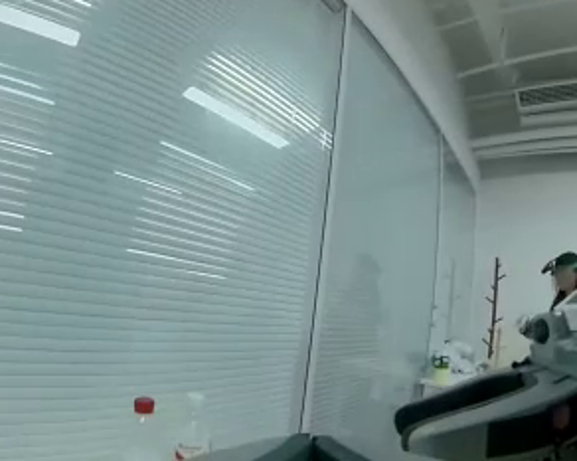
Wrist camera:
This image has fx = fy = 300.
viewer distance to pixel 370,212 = 1188 millimeters.
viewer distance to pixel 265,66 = 880 millimeters.
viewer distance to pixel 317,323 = 894 millimeters.
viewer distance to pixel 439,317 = 1714 millimeters.
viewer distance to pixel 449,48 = 2355 millimeters.
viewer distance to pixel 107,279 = 543 millimeters.
